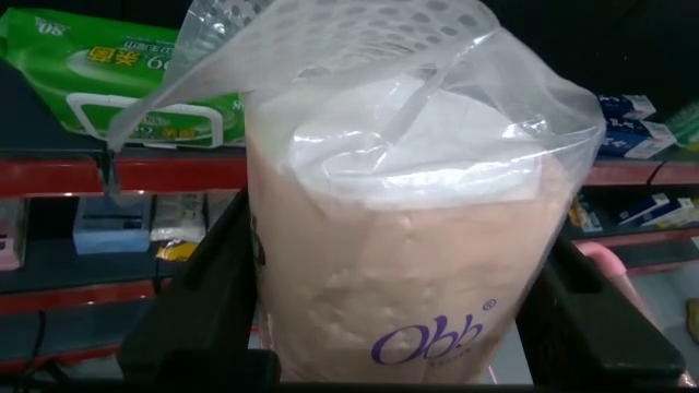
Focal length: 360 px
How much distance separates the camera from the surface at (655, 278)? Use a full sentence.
The surface at (655, 278) appears at a camera distance of 1.733 meters.

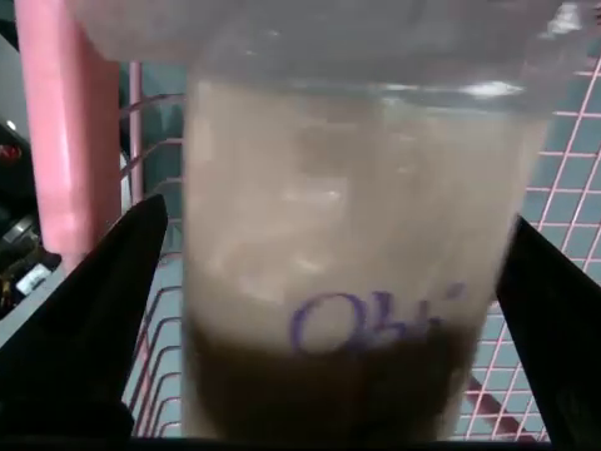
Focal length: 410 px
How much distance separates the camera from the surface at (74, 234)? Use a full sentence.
The surface at (74, 234) appears at a camera distance of 0.110 meters.

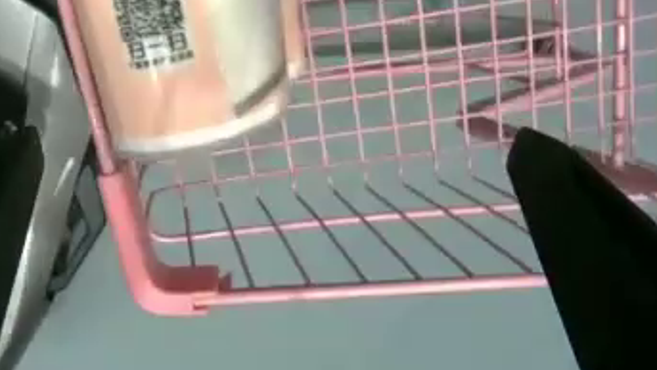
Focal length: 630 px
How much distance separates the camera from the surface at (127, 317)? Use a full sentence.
The surface at (127, 317) appears at a camera distance of 1.004 meters.

